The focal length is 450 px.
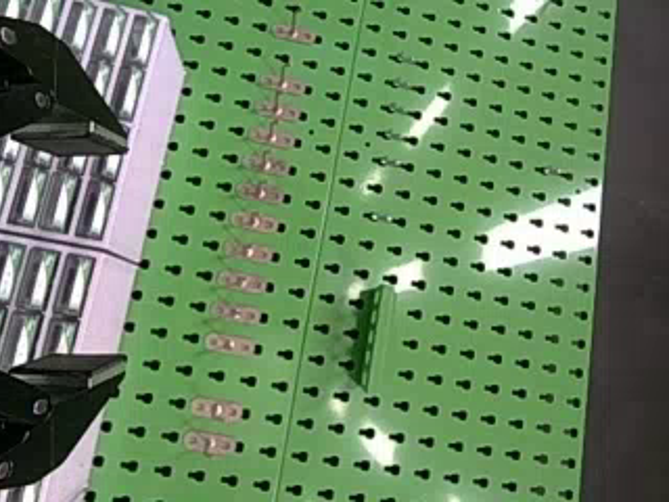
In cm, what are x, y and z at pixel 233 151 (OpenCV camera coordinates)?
(-16.8, -16.4, 74.3)

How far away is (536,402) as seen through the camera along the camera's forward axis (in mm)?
756

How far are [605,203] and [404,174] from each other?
0.440 m

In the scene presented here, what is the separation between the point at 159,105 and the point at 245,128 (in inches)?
5.73

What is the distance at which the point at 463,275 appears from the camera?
77.1 centimetres

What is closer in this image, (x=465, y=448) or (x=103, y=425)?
(x=103, y=425)

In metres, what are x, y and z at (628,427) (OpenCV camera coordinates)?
(0.549, 0.331, 0.852)

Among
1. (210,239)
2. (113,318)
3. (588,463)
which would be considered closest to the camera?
(113,318)

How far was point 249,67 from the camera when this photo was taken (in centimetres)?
77.0

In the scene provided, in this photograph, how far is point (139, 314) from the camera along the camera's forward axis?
2.237ft

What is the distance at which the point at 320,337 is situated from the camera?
718 millimetres

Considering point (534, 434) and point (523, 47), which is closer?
point (534, 434)

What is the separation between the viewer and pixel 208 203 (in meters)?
0.723

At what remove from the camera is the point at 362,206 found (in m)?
0.761

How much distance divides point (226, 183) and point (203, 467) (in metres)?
0.442

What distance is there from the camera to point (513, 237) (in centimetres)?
79.5

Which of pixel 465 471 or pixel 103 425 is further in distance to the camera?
pixel 465 471

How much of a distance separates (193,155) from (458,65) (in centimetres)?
50.1

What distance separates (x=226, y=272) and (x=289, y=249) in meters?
0.106

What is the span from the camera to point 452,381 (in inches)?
29.12

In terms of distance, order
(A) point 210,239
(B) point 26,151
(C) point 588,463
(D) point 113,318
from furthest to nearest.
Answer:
(C) point 588,463, (A) point 210,239, (D) point 113,318, (B) point 26,151

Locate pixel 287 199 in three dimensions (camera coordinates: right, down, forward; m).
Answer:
(-0.080, -0.086, 0.757)

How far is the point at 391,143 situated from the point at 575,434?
1.905 ft
